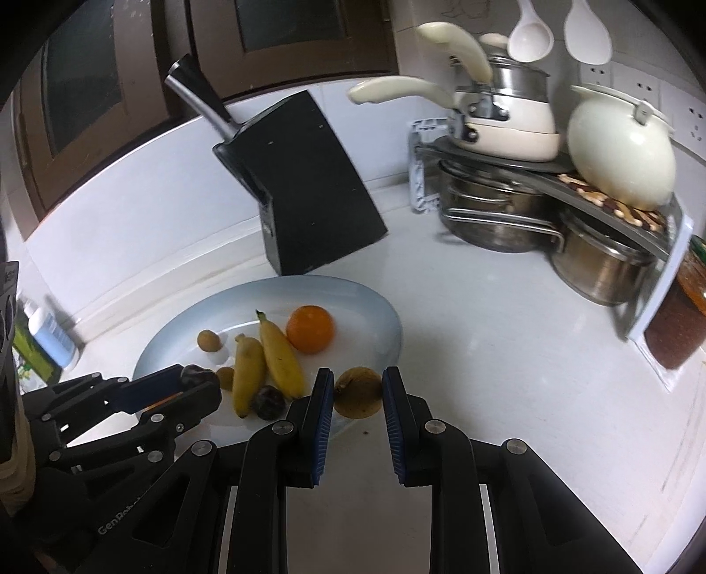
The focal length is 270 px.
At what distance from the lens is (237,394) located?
0.699ft

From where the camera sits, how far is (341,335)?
272mm

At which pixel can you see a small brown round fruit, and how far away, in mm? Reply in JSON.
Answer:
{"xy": [358, 392], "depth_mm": 123}

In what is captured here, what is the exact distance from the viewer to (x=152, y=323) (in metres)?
0.342

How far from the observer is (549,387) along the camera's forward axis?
19.6 centimetres

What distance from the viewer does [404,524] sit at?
141 mm

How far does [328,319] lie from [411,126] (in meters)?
0.310

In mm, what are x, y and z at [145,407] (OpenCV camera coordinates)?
(-132, 65, 122)

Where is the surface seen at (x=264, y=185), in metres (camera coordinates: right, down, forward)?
(-0.101, -0.129, 0.268)

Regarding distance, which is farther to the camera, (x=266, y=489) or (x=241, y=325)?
(x=241, y=325)

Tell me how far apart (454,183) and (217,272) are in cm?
38.8

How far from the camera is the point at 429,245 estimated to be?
0.383 meters

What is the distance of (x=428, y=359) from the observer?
243 mm

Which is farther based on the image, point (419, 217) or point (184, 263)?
point (419, 217)

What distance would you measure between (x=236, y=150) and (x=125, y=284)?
322 mm

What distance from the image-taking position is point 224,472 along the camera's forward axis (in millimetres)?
63

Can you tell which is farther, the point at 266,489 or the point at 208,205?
the point at 208,205

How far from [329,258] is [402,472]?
1.080ft

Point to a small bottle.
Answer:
[49,331]
